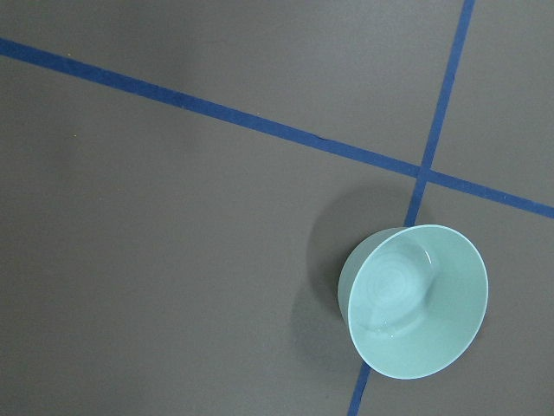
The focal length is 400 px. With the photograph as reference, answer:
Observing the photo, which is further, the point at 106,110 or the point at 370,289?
the point at 370,289

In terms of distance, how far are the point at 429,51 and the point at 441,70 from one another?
18mm

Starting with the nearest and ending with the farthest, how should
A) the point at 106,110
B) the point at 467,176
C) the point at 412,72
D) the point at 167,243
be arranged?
the point at 106,110 → the point at 167,243 → the point at 412,72 → the point at 467,176

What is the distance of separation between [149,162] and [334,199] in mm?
141

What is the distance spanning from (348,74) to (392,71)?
3.7cm

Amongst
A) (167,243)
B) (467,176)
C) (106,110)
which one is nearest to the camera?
(106,110)

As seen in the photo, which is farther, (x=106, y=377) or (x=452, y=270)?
(x=452, y=270)

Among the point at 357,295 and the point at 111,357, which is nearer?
the point at 111,357

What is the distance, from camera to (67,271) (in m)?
0.28

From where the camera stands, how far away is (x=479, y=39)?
32.7 cm

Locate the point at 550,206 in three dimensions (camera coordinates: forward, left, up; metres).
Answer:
(0.369, -0.253, 0.003)

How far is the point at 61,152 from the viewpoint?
263mm

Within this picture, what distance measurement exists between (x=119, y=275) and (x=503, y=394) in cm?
37.0

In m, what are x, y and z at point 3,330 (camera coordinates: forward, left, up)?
(0.270, 0.184, -0.082)

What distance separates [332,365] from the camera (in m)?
0.34

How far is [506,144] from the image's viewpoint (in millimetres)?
348

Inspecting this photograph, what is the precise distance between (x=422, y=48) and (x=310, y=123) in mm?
110

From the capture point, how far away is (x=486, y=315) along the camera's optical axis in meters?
0.37

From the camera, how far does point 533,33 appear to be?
0.34m

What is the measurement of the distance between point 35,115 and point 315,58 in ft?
0.64

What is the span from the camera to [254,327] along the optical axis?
1.032 ft

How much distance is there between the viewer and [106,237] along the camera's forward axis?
0.912 ft

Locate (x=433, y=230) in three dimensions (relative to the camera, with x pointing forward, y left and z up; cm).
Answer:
(29.6, -11.5, -1.5)
